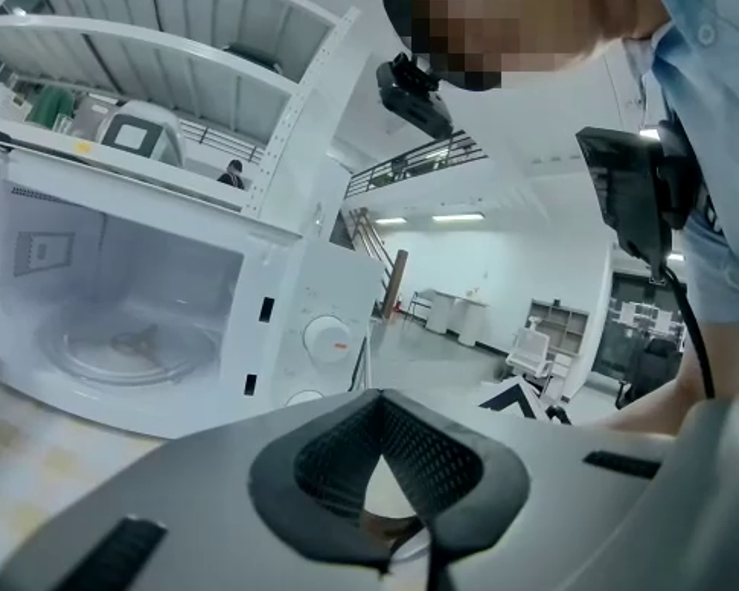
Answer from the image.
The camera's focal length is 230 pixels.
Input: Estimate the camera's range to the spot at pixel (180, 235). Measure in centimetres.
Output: 15.6 centimetres.
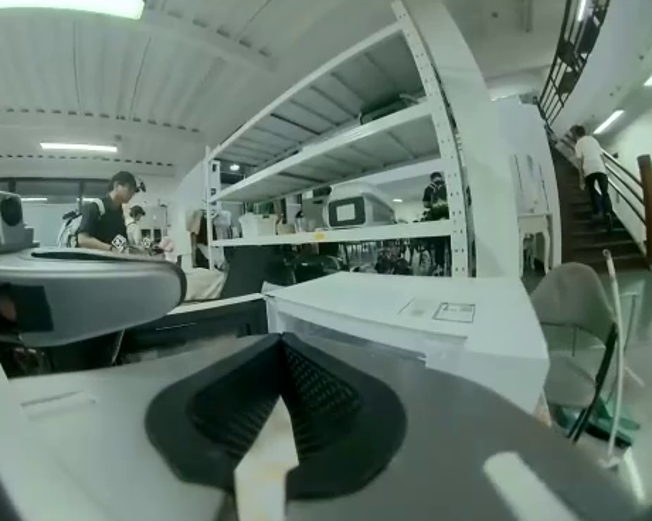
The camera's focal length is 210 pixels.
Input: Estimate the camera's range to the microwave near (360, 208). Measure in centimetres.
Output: 103.3 centimetres.
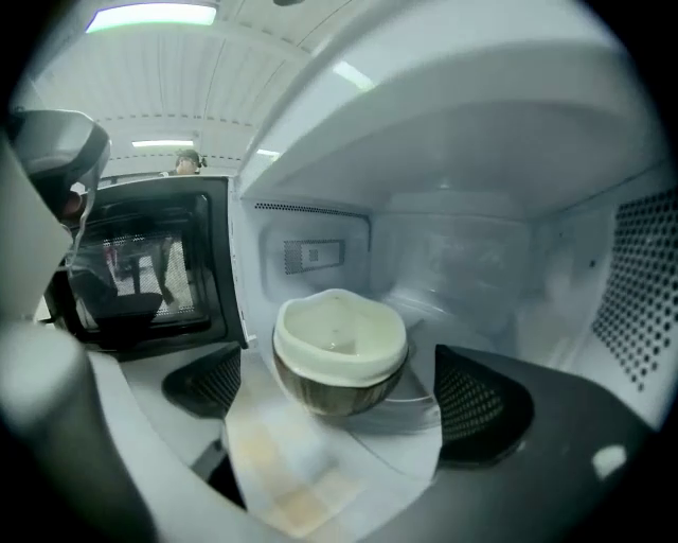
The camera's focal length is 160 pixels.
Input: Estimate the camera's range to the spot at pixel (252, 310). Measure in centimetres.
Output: 20.1 centimetres.
